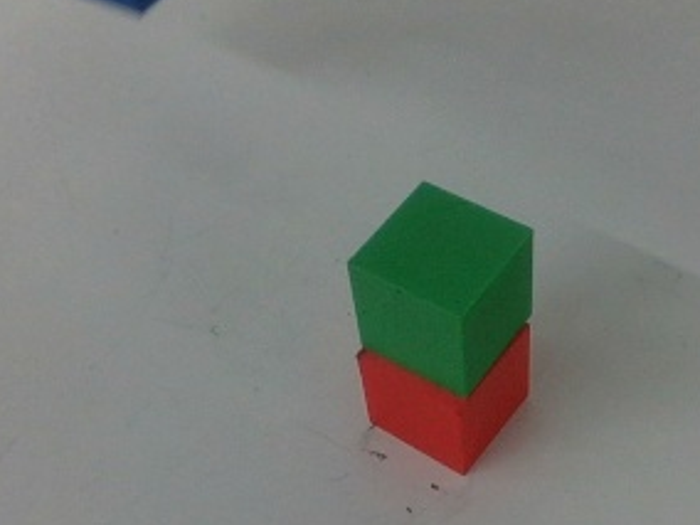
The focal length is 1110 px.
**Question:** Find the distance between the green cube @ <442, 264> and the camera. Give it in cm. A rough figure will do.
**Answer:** 40

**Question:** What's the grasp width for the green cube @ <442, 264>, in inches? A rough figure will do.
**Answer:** 3

